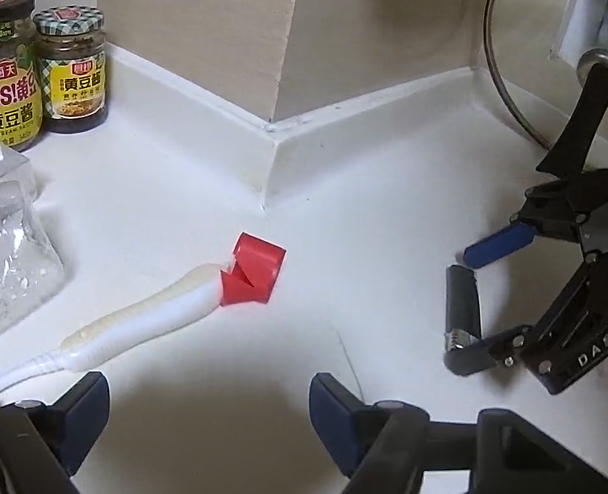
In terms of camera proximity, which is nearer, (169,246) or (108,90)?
(169,246)

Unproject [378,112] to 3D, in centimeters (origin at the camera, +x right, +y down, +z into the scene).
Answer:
(6.9, -12.0, 42.7)

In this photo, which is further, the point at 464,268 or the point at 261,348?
the point at 464,268

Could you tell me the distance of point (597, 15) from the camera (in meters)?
0.53

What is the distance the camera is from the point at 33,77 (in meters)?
0.32

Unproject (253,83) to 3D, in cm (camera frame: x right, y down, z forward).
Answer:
(-3.2, -11.2, 32.3)

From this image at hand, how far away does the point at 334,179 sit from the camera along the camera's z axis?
1.333 ft

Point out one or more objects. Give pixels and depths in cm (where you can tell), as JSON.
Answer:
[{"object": "toothbrush", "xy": [133, 330], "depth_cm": 23.2}, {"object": "lighter", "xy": [463, 307], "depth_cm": 31.2}, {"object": "glass lid", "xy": [606, 38]}]

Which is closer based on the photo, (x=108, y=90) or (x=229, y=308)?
(x=229, y=308)

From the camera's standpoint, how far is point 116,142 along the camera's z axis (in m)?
0.38

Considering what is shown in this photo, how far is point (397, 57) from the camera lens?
0.43 metres

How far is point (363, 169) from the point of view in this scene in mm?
434

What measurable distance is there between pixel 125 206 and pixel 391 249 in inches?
7.51

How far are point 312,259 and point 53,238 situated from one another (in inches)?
6.64

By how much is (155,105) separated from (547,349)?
1.090ft

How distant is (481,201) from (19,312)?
40.0cm

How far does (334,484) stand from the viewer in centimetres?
20.8

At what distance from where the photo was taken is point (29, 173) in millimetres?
290
